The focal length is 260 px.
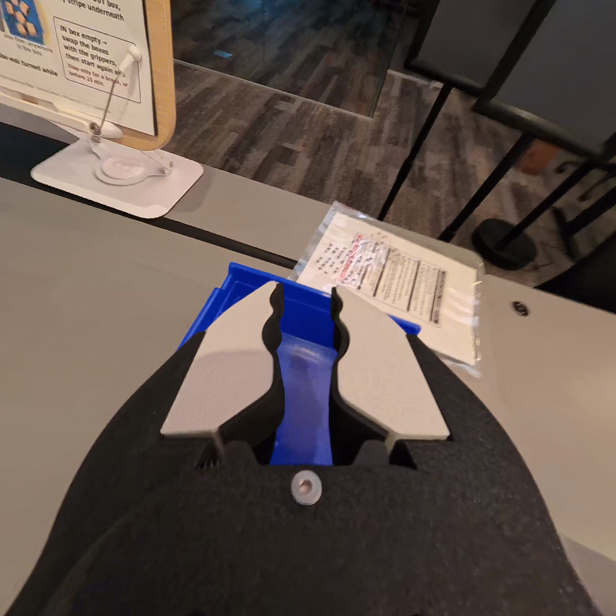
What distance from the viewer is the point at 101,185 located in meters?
0.424

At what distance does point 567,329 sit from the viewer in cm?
48.2

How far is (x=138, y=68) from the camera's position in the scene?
25.9 cm

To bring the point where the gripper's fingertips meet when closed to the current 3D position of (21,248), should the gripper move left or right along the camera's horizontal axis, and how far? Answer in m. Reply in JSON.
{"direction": "left", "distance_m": 0.388}

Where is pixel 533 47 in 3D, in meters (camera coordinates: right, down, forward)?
(0.358, -0.413, 0.411)

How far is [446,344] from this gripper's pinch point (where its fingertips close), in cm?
32.1

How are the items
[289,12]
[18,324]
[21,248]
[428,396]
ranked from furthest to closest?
[289,12] → [21,248] → [18,324] → [428,396]

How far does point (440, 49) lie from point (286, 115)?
182.3 centimetres

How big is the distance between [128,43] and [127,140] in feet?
0.289

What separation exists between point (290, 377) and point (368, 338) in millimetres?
247

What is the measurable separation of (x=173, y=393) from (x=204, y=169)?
534 mm

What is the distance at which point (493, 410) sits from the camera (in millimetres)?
352

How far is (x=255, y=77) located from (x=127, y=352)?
9.833 ft

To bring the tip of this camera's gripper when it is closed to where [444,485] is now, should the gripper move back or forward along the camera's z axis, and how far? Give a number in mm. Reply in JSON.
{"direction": "back", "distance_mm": 90}

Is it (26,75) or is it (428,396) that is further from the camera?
(26,75)

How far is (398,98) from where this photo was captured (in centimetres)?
262.8

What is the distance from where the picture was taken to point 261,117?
79.22 inches

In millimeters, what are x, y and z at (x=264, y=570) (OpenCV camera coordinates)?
(-7, 40, 39)

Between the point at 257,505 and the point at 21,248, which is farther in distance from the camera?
the point at 21,248

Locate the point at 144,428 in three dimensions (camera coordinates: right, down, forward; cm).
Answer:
(-3.9, 2.9, 6.2)

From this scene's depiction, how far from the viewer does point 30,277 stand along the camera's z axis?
1.094 ft

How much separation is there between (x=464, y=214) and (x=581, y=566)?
658 mm

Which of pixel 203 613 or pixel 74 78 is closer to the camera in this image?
pixel 203 613

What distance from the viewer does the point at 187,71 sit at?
2.224 m

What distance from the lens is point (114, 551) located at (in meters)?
0.041

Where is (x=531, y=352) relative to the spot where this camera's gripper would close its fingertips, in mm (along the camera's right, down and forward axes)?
(380, 85, 295)

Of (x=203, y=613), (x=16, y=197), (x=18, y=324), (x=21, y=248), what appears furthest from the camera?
(x=16, y=197)
